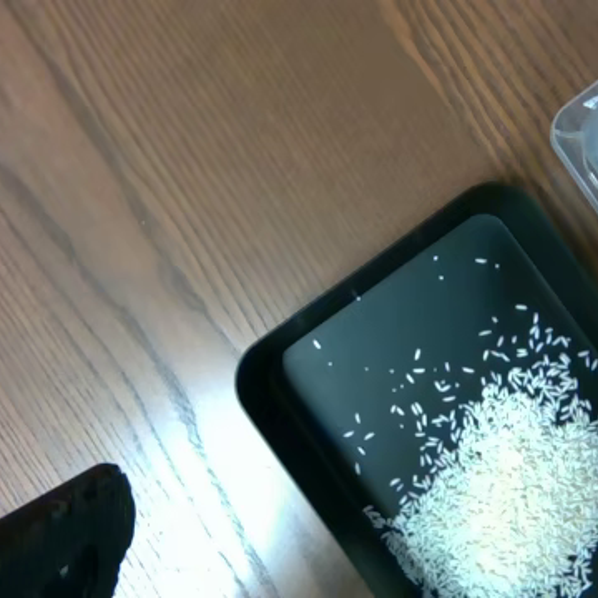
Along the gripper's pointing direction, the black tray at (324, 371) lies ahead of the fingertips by 20 centimetres.
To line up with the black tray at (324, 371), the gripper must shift left.
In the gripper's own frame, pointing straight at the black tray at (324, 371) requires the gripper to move down.
